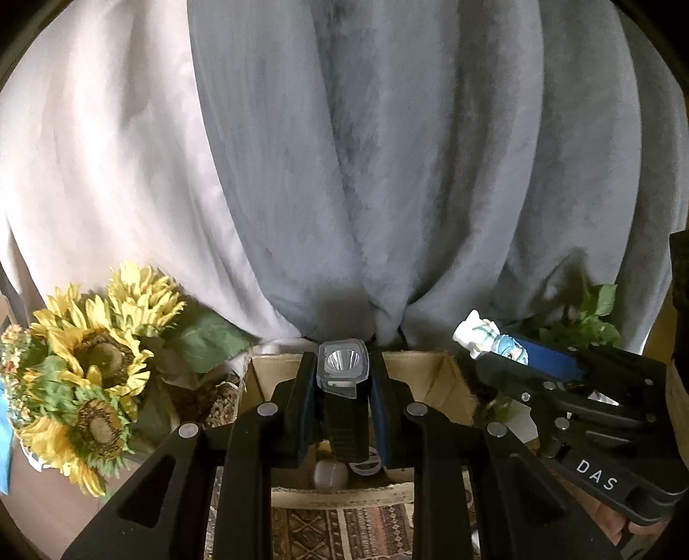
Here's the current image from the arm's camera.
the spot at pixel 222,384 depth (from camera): 389 mm
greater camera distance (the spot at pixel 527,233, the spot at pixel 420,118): the spot at pixel 527,233
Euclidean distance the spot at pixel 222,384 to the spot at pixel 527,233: 514 mm
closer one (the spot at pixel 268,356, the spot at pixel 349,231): the spot at pixel 349,231
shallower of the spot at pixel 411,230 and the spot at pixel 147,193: the spot at pixel 147,193
